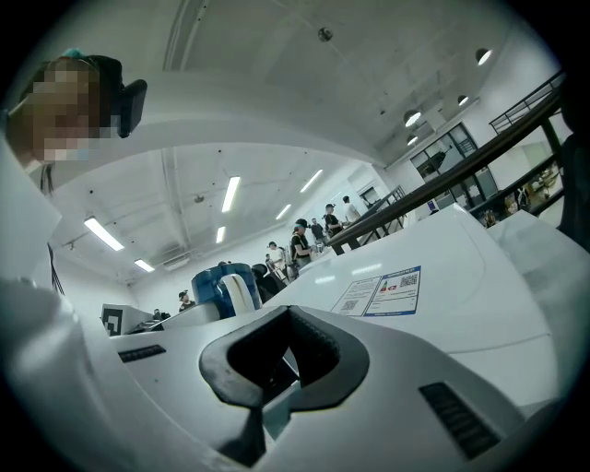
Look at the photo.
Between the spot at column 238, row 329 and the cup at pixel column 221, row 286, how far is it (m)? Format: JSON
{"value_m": 0.07}

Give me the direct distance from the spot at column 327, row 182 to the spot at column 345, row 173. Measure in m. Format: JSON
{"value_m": 0.71}

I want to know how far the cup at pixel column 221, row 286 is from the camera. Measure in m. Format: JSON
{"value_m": 0.12}

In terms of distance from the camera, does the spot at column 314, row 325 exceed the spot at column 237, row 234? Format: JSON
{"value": false}

